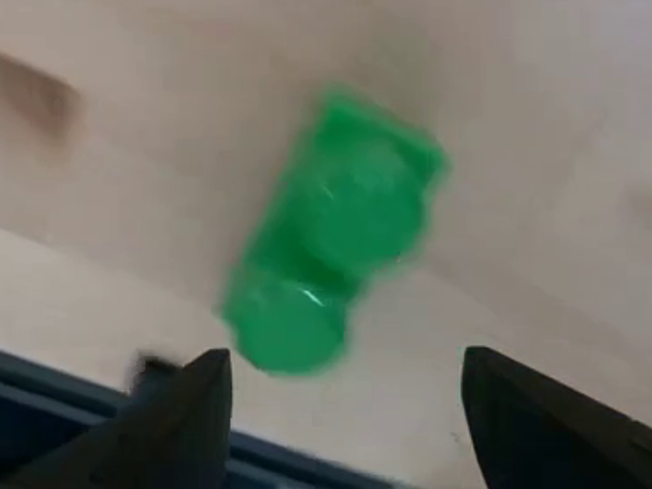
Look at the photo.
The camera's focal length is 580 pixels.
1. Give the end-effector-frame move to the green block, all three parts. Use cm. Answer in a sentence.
My fingers reach the green block once I move 0.1cm right, 2.5cm up and 2.0cm forward.
